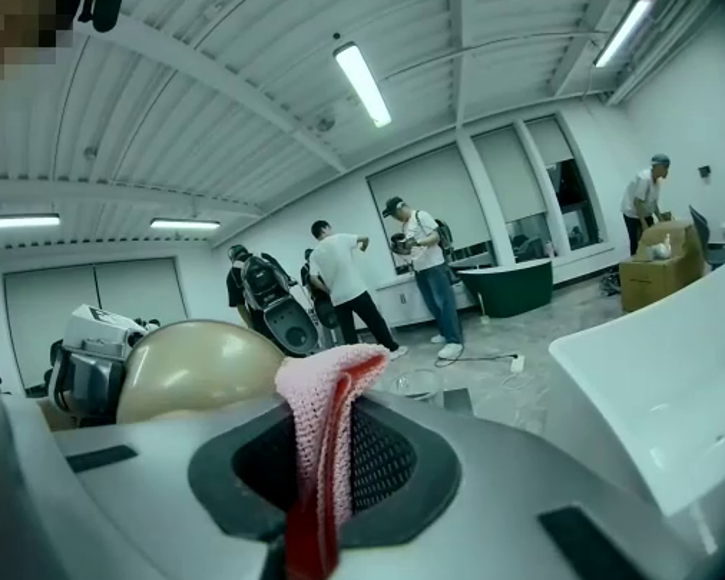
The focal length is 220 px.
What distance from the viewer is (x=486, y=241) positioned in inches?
124.96

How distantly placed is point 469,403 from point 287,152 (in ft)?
10.625

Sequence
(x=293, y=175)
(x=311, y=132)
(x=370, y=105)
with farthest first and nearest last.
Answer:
1. (x=293, y=175)
2. (x=311, y=132)
3. (x=370, y=105)

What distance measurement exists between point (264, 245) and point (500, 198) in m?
4.389

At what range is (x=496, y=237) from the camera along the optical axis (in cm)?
302.2

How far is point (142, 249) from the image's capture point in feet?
9.335

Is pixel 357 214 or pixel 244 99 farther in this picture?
pixel 357 214

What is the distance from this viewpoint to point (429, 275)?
2.197 meters

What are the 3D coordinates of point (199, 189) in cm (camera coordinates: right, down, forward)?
(-238.6, -150.1, 247.2)

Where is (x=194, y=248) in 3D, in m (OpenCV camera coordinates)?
(-3.703, -0.906, 3.865)

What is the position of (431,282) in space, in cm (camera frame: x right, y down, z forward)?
(71.6, -7.0, 220.9)

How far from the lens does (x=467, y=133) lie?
2835 mm

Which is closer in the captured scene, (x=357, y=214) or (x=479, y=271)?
(x=479, y=271)

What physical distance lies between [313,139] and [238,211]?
1.991 m

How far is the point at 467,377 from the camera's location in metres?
1.656

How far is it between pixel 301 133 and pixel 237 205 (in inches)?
80.13

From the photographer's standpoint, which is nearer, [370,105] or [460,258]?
[370,105]

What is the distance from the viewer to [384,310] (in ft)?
10.394

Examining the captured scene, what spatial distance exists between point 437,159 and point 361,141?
1.262 meters

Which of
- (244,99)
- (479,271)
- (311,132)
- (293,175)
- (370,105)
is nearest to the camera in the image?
(244,99)

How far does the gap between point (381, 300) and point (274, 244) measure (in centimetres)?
249.7

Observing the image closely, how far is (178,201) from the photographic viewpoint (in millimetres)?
2270

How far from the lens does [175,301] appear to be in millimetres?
3468
